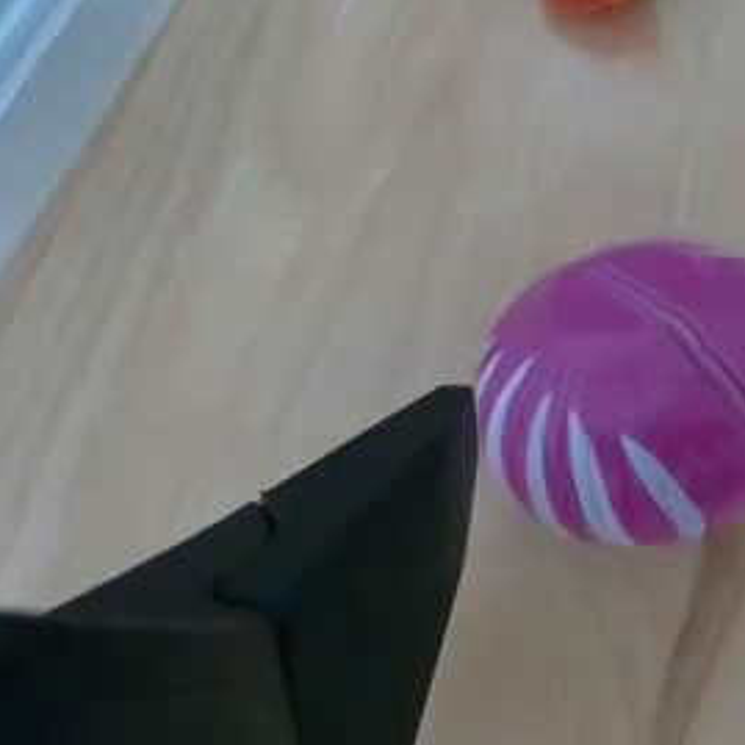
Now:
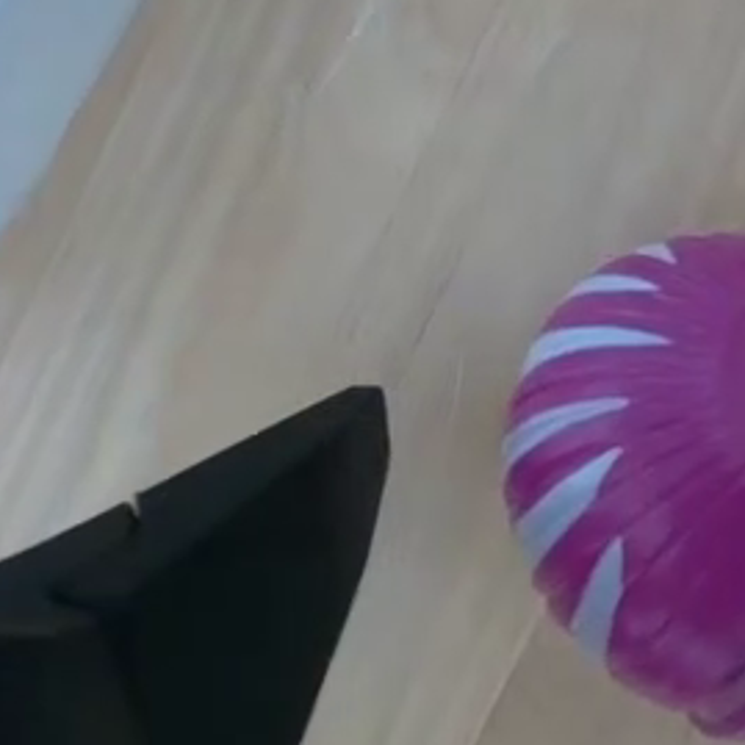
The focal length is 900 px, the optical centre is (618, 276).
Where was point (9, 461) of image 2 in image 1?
out of view
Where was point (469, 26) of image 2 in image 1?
[315, 175]
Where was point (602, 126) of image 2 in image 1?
[419, 228]
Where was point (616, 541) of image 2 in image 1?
moved
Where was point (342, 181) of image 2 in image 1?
[224, 294]
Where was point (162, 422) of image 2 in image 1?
[74, 508]
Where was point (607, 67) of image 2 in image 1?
[419, 189]
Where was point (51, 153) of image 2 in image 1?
out of view
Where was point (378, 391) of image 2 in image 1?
on the gripper
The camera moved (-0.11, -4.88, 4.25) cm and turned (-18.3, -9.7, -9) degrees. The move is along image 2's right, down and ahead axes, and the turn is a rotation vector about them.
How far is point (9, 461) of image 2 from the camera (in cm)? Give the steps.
Match in image 1: out of view, so can't triangulate
Estimated depth ≈ 14.0 cm
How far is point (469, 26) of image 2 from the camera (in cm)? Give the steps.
Match in image 1: (315, 175)
Lens distortion: small
Without the rotation = (315, 175) rotated by (18.3, 9.7, 9) degrees = (500, -165)
Parallax in y = -165 − 26 = -191 px
Pixels from centre = -165 − 276 = -441 px
Depth = (focal length × move down − pixels from centre × move ahead) ÷ parallax = (900 × (-4.88) − (-441) × 4.25) ÷ (-191) = (-4392 − (-1874.25)) ÷ (-191) = -2517.75 ÷ (-191) = 13.2 cm
